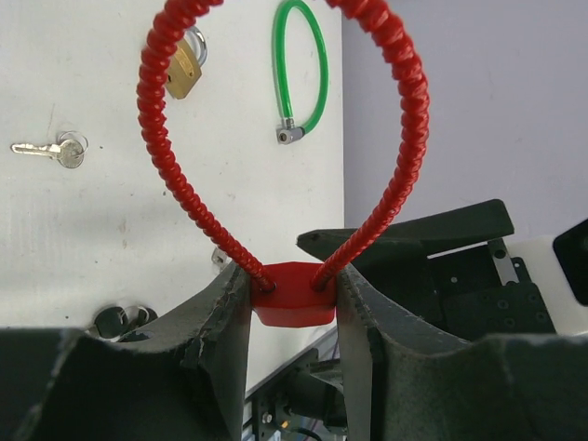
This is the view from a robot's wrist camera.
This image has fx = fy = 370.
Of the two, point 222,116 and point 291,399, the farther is point 291,399.
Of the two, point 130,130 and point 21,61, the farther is point 130,130.
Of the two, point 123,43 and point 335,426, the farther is point 335,426.
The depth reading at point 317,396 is 19.4in.
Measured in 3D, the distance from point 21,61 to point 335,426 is 19.3in.
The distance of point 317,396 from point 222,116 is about 15.1in.
